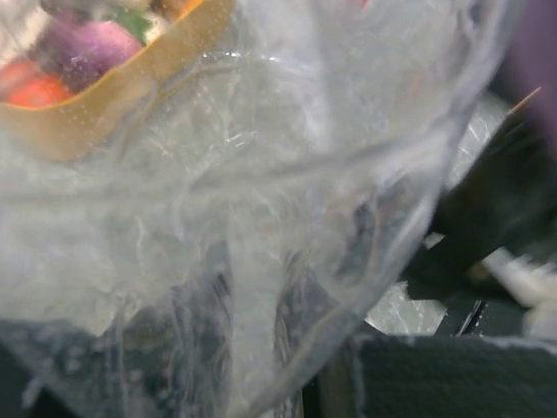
**From the camera's point of view, is the spot at [554, 171] more than 0.1 meters away? Reply YES or NO.**
YES

**Compute the depth of the spot at [237, 116] in camera coordinates. Report lengths in m.**
approx. 0.32 meters

**The spot at [212, 72] closer than 0.14 meters to the lens? Reply YES or NO.**
NO

**Estimate the camera's range to the spot at [60, 75]. Report lengths in m.**
approx. 0.31 meters

**Is it more than 0.1 meters from the camera to the spot at [13, 46]? Reply YES or NO.**
YES

**Tell me the distance between the camera and the spot at [188, 147]. Report lengths in m.**
approx. 0.31 meters

**Tell me the distance from the viewpoint to the spot at [196, 45]. Report lengths in m.**
approx. 0.33 meters

**what is distance between the spot at [13, 46] and the spot at [554, 171]
Report lengths in m.**
approx. 0.37 meters

